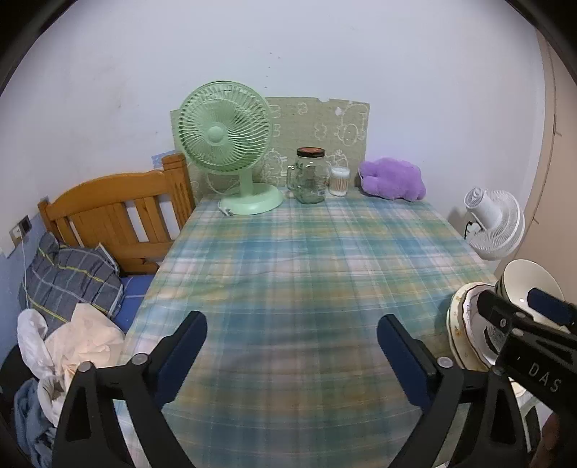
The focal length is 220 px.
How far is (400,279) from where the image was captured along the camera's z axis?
1.157 ft

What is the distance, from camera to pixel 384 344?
0.10m

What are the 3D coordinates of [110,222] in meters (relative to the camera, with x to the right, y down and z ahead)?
(-0.724, -0.116, 0.669)

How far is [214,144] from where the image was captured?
1.270ft

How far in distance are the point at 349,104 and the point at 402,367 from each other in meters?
0.67

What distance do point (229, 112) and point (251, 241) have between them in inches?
10.37

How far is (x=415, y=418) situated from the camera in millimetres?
169

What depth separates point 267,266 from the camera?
385 millimetres

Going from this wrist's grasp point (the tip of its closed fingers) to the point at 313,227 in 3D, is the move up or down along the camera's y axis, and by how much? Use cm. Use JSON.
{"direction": "up", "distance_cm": 8.7}

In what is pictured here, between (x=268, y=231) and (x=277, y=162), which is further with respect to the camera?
(x=277, y=162)

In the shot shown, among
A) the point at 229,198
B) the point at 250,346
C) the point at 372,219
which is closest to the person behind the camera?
the point at 250,346

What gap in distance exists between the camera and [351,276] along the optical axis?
362 mm

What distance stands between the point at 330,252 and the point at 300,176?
23.0 cm

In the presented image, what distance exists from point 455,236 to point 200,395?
626mm

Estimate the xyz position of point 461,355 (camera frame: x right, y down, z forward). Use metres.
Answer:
(0.209, 0.127, 0.188)

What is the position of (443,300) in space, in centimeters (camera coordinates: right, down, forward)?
(26.1, 8.3, 30.7)

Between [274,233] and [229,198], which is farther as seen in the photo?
[229,198]

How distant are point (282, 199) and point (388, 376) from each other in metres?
0.49

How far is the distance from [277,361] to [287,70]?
66.8 cm

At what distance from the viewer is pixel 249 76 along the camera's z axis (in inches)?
18.30

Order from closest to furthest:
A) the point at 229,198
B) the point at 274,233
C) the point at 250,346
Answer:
the point at 250,346
the point at 274,233
the point at 229,198

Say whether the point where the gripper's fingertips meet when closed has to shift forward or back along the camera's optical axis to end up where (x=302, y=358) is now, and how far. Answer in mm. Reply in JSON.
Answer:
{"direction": "forward", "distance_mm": 118}

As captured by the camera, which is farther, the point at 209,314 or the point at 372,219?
the point at 372,219

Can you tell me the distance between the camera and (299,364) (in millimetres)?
242

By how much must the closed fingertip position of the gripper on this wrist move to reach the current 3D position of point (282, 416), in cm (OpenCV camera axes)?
(-0.9, 14.3, 5.9)

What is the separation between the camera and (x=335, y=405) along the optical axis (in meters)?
0.20

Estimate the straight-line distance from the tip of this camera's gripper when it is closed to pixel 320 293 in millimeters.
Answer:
209
